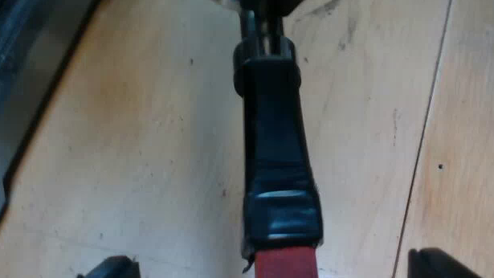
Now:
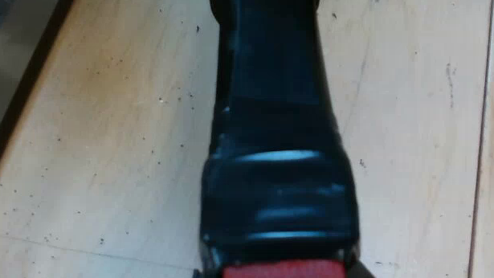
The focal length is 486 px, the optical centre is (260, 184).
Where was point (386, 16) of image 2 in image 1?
[350, 64]
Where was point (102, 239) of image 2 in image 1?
[101, 234]
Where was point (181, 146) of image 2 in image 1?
[171, 162]
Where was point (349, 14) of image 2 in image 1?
[319, 59]
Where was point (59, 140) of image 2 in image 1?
[69, 148]
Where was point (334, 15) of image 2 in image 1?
[306, 60]
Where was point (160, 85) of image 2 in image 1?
[157, 108]
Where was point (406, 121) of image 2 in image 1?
[356, 155]
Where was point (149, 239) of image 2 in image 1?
[139, 236]
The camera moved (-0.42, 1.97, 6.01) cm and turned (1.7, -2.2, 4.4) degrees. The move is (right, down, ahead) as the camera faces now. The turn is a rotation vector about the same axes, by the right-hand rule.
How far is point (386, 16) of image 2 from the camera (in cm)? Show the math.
Match in image 1: (350, 64)
Lens distortion: small
With the camera's turn undone = (350, 64) rotated by (-1.7, 2.2, -4.4) degrees = (360, 71)
Parallax in y = 71 − 16 = 55 px
Pixels from centre = 71 − 184 = -113 px
Depth = (focal length × move down − pixels from centre × move ahead) / parallax = (486 × 1.97 − (-113) × 6.01) / 55 = (957.42 − (-679.13)) / 55 = 1636.55 / 55 = 29.8 cm
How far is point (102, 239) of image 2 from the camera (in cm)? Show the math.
Match in image 1: (101, 234)
Lens distortion: small
With the camera's turn undone = (101, 234) rotated by (-1.7, 2.2, -4.4) degrees = (126, 259)
Parallax in x = 126 − 102 = 24 px
Pixels from centre = 126 − 260 = -134 px
Depth = (focal length × move right − pixels from centre × move ahead) / parallax = (486 × (-0.42) − (-134) × 6.01) / 24 = (-204.12 − (-805.34)) / 24 = 601.22 / 24 = 25.1 cm
